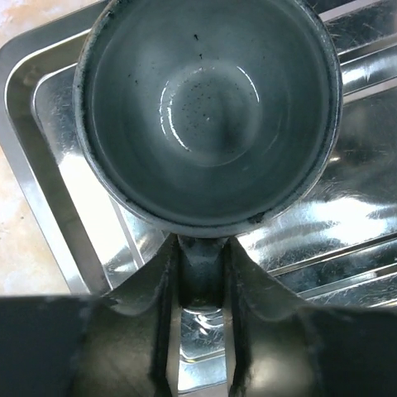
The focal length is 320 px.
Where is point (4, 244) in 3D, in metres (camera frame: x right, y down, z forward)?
(-0.122, 0.029, 0.202)

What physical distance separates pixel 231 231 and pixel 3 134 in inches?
5.57

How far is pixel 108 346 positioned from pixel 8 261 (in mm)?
188

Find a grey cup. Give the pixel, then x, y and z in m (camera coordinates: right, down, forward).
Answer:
(206,107), at (0.003, -0.039, 0.140)

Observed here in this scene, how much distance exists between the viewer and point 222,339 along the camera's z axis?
210 millimetres

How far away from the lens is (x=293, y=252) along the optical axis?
0.20 m

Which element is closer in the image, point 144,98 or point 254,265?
point 254,265

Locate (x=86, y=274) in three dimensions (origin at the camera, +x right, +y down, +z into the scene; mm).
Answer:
(-68, 46, 196)

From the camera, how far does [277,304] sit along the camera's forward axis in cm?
7.0

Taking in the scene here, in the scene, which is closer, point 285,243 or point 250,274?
point 250,274

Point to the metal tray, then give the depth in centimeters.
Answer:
(24, 107), 17.7 centimeters

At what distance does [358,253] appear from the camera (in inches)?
7.60

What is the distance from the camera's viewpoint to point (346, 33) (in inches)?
6.54

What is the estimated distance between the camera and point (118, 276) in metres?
0.20

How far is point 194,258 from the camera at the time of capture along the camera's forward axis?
0.13m

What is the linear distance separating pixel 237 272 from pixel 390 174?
134mm

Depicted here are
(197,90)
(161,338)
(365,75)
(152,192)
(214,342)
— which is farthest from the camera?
(214,342)

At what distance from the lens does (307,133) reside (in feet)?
0.37

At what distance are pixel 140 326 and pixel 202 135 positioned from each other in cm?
9.8
